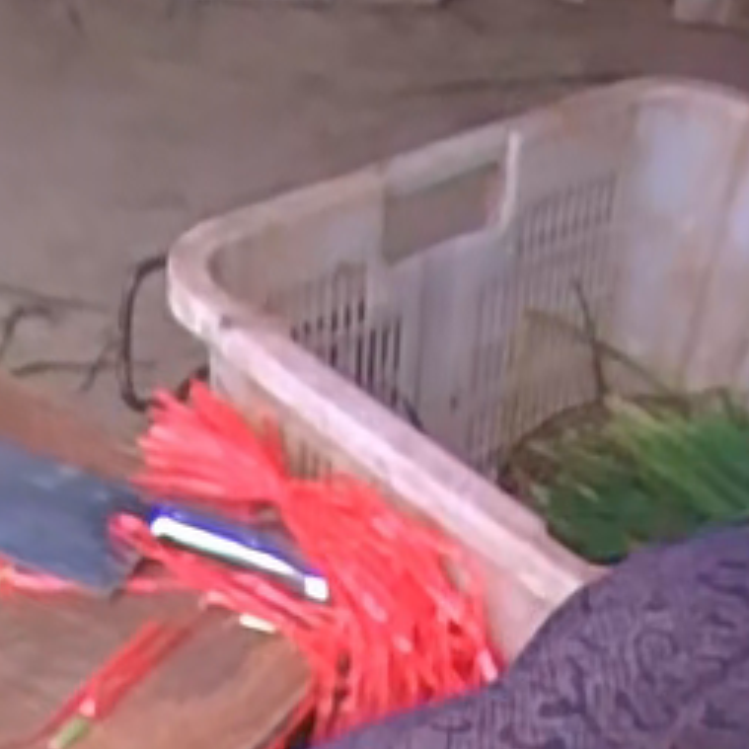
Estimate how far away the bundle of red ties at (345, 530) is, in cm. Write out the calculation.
Opposite edges: (202, 381), (431, 701)
Actual size: about 20.5 cm
Size in pixels = sqrt((431 - 202)^2 + (701 - 381)^2) = 393 px
Focal length: about 1660 px
Depth = focal length * actual size / size in pixels = 1660 * 20.5 / 393 = 86.6 cm
